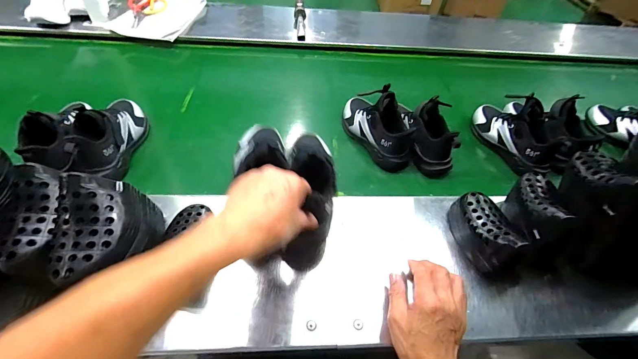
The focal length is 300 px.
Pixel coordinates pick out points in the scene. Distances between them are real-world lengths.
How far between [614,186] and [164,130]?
0.761 meters

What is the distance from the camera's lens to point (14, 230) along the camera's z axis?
355 millimetres

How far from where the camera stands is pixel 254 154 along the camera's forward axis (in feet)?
1.302

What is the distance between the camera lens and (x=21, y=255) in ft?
1.127

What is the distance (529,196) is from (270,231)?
1.311 ft

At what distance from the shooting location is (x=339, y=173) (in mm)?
613

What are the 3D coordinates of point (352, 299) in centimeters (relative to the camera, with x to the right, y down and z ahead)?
(6.3, 22.4, 56.8)

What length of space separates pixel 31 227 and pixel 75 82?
51.8cm

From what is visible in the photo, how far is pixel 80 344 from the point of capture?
18.6 cm

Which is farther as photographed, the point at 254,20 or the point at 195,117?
the point at 254,20

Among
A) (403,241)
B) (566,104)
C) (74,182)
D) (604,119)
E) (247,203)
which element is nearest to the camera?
(247,203)

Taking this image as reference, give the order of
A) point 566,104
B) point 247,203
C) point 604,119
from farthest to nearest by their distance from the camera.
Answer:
point 604,119 → point 566,104 → point 247,203

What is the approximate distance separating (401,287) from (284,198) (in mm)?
211

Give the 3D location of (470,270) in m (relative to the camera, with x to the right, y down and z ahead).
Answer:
(0.226, 0.135, 0.453)

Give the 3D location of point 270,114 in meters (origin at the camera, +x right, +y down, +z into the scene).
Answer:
(-0.111, -0.148, 0.697)

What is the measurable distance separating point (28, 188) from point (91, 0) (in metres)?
0.680

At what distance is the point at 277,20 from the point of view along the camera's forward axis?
1.017 meters

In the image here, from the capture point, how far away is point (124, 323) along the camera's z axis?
203 millimetres

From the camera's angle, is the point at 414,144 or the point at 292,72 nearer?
the point at 414,144

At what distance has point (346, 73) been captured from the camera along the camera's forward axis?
2.703 ft

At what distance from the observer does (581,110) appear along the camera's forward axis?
0.778m

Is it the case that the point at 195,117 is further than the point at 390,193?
Yes

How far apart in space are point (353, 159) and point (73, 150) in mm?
487
